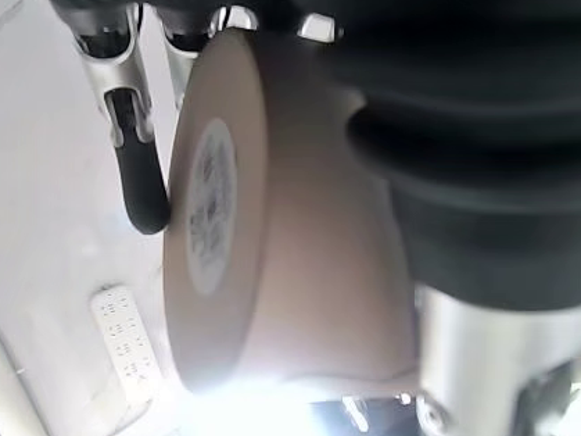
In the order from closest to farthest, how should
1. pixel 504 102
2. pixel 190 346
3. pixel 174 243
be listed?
pixel 504 102, pixel 190 346, pixel 174 243

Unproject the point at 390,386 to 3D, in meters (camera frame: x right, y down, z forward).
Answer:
(0.019, 0.033, 0.083)

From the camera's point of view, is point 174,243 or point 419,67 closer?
point 419,67

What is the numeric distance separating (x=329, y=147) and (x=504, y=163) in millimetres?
31

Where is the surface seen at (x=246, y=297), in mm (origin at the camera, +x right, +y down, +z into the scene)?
(-8, 15, 79)

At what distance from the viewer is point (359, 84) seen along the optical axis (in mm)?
59

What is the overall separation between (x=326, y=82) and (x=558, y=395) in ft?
0.222

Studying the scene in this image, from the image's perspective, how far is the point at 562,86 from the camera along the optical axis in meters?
0.046

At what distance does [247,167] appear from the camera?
0.275 ft

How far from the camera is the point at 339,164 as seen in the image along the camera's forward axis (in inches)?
3.03

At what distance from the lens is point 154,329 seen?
2.583ft

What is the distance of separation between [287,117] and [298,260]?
0.027 m

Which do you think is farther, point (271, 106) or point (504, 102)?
point (271, 106)

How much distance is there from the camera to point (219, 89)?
0.324ft

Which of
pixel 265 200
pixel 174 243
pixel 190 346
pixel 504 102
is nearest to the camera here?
pixel 504 102

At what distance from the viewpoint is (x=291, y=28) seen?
0.354ft

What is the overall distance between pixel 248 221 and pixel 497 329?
0.045 meters

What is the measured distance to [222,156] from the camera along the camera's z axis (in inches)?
3.82

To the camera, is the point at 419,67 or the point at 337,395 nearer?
the point at 419,67

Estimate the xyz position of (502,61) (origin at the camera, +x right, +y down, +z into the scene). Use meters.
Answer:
(0.022, -0.016, 0.046)

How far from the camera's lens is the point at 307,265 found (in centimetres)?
7.5

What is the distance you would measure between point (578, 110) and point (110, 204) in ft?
2.573
